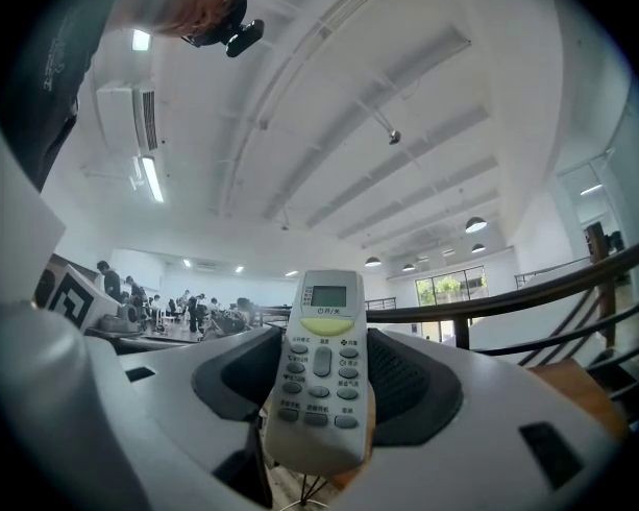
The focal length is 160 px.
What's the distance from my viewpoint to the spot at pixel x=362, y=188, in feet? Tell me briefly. Around 11.9ft.
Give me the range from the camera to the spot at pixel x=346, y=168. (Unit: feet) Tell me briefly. Looks like 10.2ft.
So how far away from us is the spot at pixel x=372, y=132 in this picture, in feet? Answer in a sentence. The depth is 7.4ft.
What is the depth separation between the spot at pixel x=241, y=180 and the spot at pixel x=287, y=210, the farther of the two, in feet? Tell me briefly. Just about 5.3ft.
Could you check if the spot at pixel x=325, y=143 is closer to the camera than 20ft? yes
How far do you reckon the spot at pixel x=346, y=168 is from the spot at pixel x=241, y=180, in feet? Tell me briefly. Looks like 7.4ft.
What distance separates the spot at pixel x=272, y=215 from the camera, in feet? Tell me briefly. 14.4ft, roughly.
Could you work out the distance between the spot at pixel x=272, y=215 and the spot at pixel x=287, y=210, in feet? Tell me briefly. Somewhere around 1.5ft.
